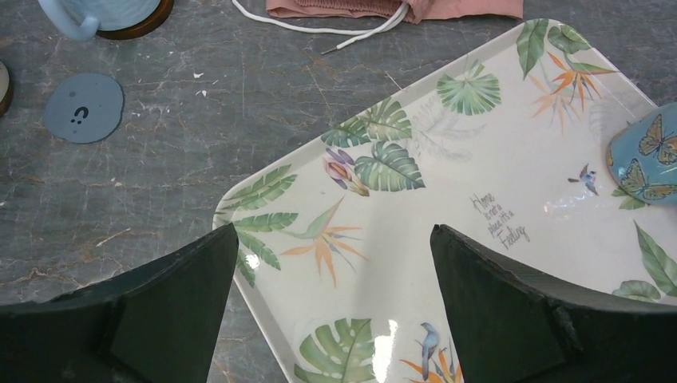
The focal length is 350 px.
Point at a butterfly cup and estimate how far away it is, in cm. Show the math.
Location: (643, 145)
Endpoints: (641, 120), (641, 199)
Size in pixels = 199 - 120 = 79 px
Real size ≈ 7.4 cm
Distance from the camera = focal length × real size / size in pixels = 350 × 7.4 / 79 = 32.8 cm
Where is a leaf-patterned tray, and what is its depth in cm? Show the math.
Location: (471, 155)
Endpoints: (243, 294), (604, 160)
Size in pixels = √((604 - 243)² + (294 - 160)²) = 385 px
Real size ≈ 37.4 cm
Distance from the camera = focal length × real size / size in pixels = 350 × 37.4 / 385 = 34.0 cm
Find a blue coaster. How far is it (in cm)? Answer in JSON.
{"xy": [83, 112], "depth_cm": 36.3}
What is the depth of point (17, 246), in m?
0.321
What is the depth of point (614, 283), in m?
0.309
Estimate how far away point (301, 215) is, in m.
0.327
